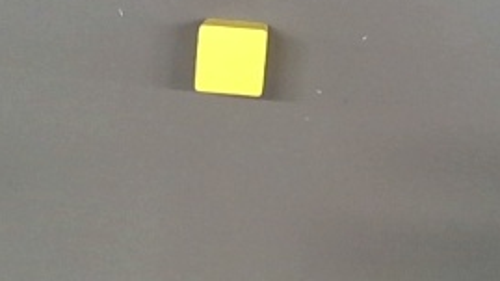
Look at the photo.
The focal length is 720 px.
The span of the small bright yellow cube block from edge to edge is 0.048 m.
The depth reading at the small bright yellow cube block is 0.520 m.
